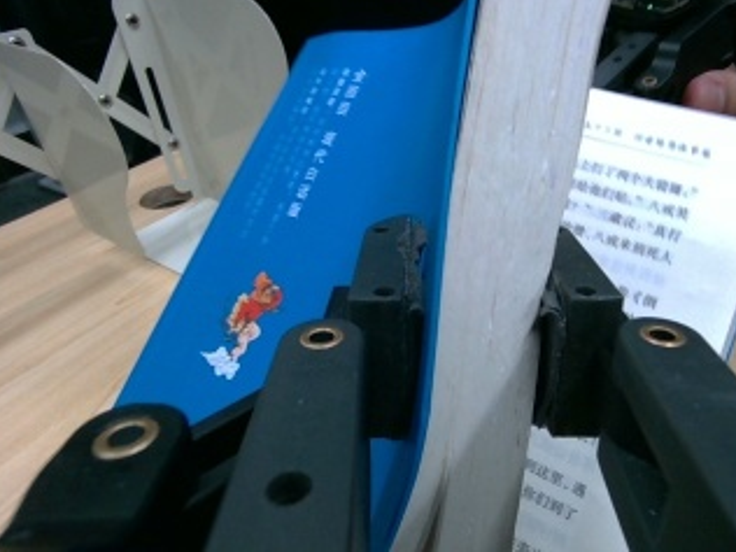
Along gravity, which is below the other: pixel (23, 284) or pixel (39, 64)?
pixel (23, 284)
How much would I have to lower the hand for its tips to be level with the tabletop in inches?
5.8
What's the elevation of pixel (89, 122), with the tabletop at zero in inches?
4.5
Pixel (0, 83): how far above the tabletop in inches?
5.0
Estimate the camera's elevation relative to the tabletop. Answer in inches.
8.5
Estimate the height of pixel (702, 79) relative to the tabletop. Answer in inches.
6.2
